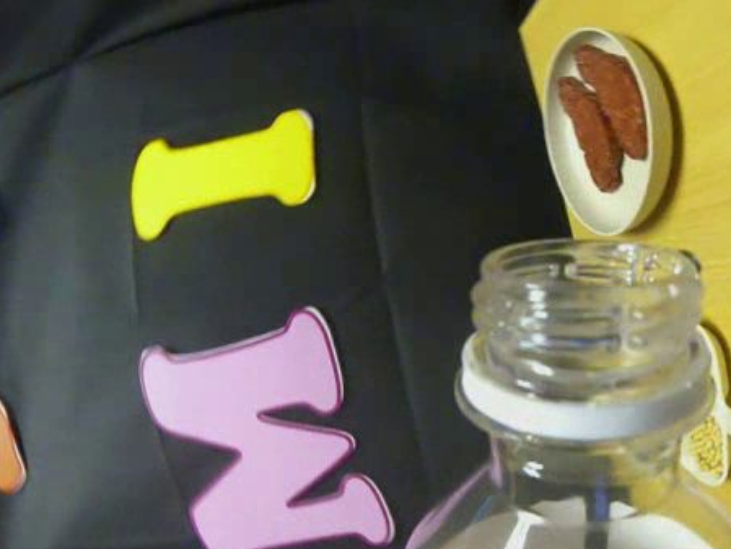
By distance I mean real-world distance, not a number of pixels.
> Kindly provide the distance between point x=609, y=429 and point x=648, y=160.
Point x=609, y=429 and point x=648, y=160 are 13.9 in apart.
> Straight-line distance, point x=352, y=31 to point x=718, y=452?
The distance of point x=352, y=31 from point x=718, y=452 is about 35.2 in.
> I need to know: is point x=608, y=391 over 1.2 in from the camera?
yes
> Checking: how far is point x=209, y=372 from my camera right now?
The estimated depth of point x=209, y=372 from the camera is 28.9 in.
